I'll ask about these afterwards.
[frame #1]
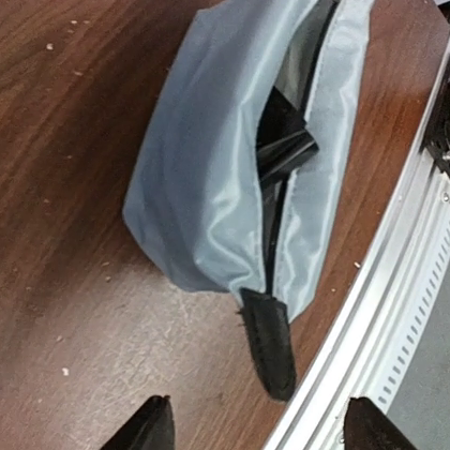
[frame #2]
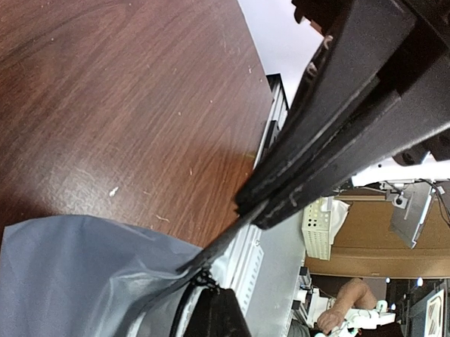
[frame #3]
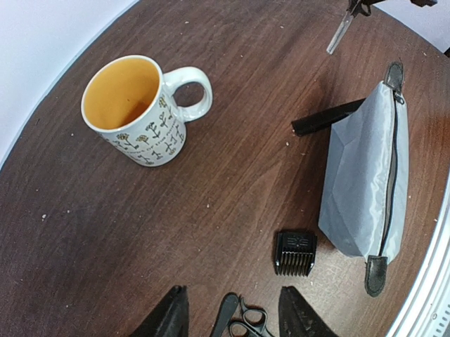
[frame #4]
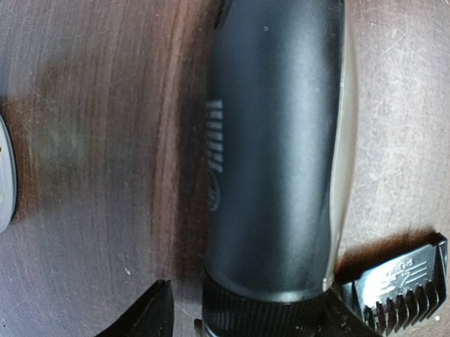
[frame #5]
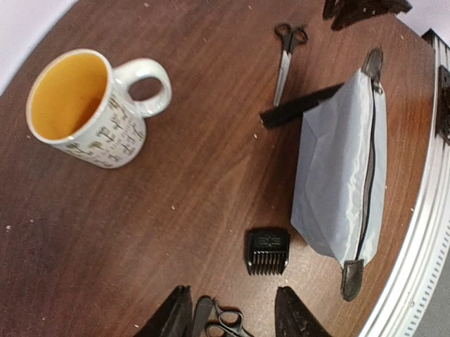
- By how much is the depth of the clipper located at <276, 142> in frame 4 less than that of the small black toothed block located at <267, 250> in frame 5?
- 20.0 centimetres.
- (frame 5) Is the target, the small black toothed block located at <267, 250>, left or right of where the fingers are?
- Right.
